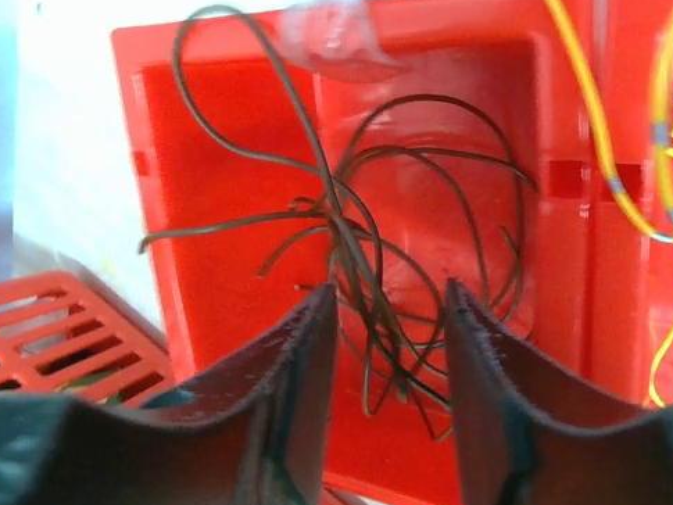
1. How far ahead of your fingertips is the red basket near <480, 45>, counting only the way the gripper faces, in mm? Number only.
9
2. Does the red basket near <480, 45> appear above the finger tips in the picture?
yes
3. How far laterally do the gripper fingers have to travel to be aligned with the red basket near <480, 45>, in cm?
right: 1.8
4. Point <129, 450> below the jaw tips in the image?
yes
